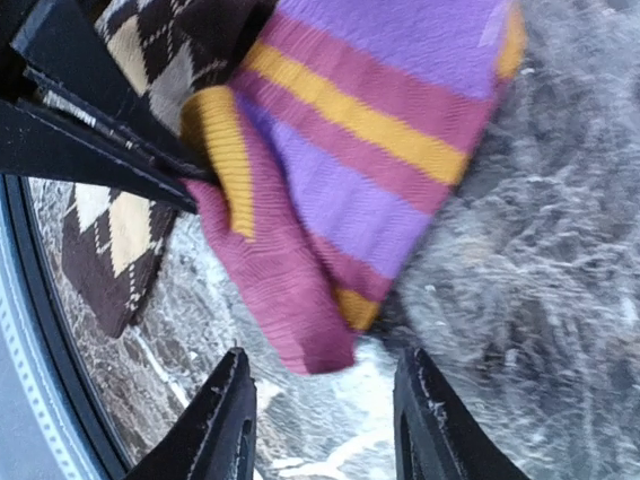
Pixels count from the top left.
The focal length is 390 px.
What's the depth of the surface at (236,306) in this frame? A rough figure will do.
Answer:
15 cm
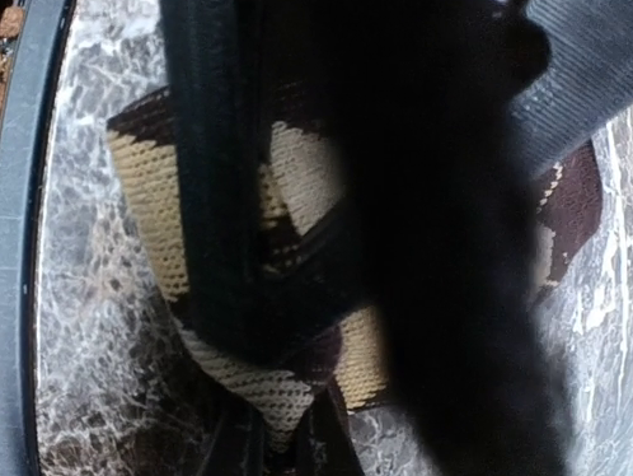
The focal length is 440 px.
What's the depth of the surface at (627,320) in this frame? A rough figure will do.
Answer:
17 cm
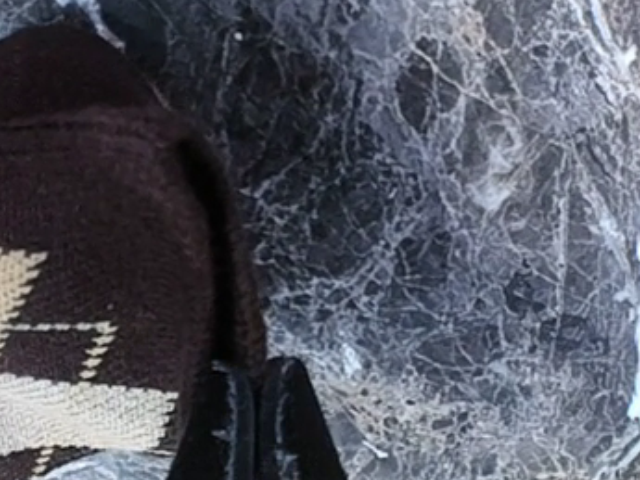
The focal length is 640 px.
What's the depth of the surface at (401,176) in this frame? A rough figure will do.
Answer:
14 cm
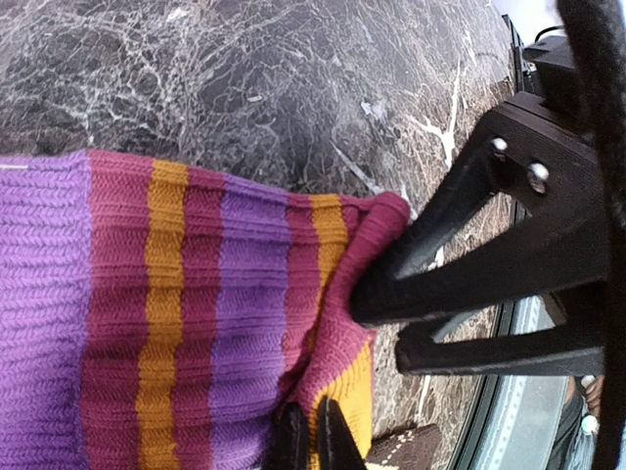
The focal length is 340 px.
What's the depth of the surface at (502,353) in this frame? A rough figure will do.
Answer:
8 cm
